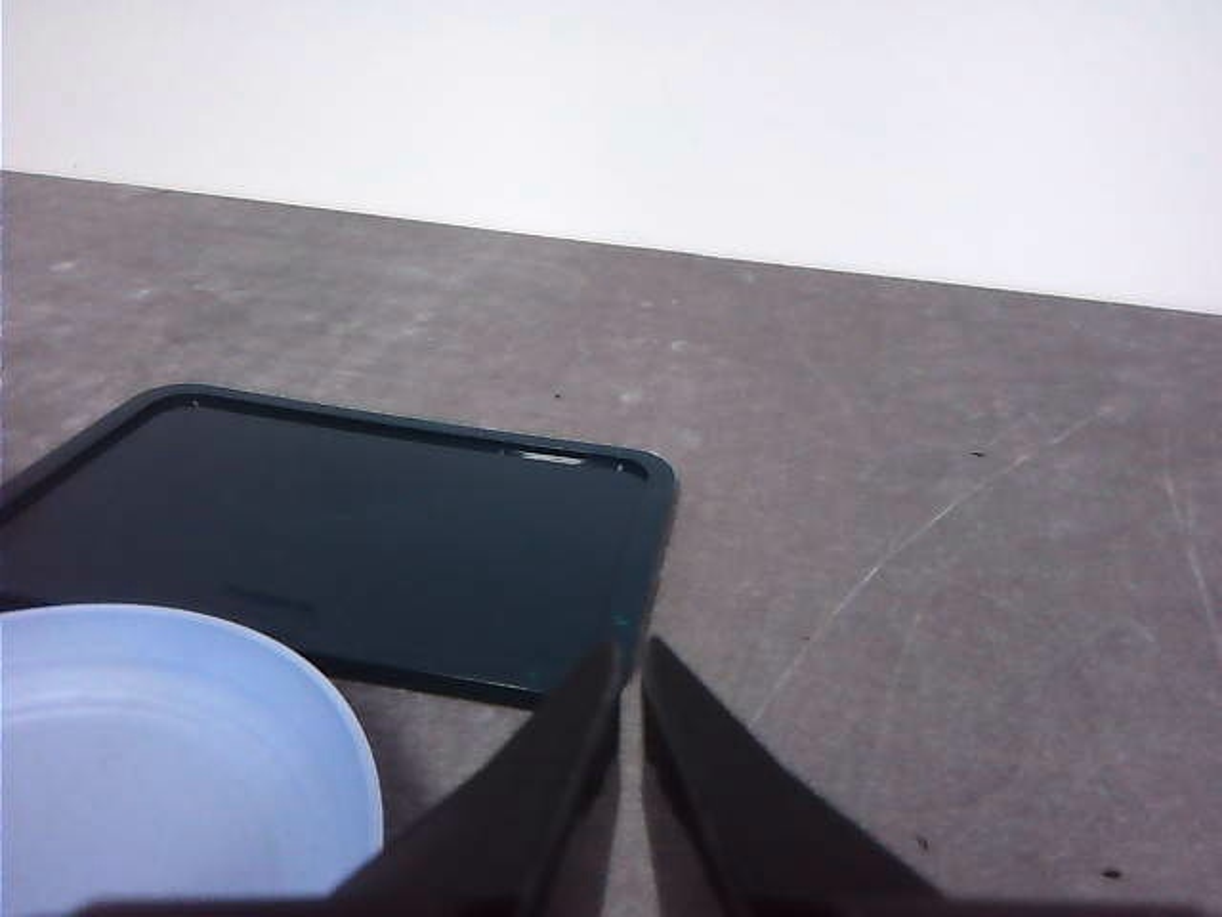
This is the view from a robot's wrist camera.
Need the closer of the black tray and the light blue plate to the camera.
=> light blue plate
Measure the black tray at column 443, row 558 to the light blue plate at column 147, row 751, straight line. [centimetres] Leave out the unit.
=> 11.7
